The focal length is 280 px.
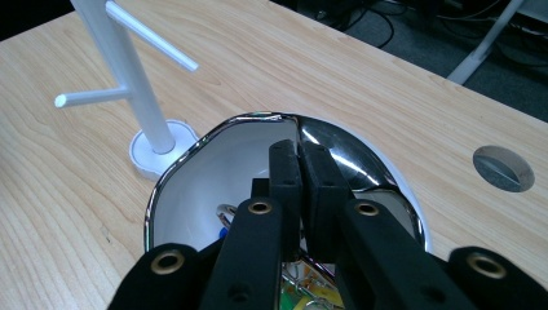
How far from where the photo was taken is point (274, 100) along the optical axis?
11.76 inches

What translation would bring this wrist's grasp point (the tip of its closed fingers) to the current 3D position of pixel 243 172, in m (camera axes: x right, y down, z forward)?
(-0.027, 0.004, 0.061)

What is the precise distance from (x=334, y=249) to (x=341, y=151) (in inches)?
1.31

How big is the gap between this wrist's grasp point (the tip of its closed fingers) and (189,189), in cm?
7.2

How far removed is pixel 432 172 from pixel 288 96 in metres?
0.16

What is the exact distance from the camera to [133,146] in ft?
0.81

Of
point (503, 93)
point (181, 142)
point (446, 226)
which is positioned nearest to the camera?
point (446, 226)

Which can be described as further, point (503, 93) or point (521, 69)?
point (521, 69)

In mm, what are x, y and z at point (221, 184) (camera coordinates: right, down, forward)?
(-31, 18, 170)

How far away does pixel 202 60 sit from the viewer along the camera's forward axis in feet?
1.10

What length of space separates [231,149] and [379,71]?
0.24m

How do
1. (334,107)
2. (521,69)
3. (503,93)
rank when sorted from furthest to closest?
1. (521,69)
2. (503,93)
3. (334,107)

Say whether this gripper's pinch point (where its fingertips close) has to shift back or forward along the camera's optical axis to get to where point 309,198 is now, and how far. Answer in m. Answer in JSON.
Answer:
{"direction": "back", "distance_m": 0.030}

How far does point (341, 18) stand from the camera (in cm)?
149.2

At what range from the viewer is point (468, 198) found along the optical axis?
0.23 metres

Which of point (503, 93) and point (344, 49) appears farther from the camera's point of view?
point (503, 93)

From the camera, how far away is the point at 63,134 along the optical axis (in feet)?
0.89

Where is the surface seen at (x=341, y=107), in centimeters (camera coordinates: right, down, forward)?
(7.1, -4.9, 29.2)

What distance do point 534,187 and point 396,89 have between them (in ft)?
0.49

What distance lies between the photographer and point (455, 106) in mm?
293

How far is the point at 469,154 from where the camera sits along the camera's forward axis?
10.19 inches

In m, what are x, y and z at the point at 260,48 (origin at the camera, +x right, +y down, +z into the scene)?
(-0.016, -0.132, 0.348)

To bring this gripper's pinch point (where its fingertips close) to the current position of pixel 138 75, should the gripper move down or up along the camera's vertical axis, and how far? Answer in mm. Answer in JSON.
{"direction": "up", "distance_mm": 58}

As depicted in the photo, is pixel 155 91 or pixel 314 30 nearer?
pixel 155 91

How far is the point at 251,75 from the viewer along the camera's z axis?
0.32 m

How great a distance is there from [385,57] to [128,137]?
0.989 feet

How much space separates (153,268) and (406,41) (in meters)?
1.64
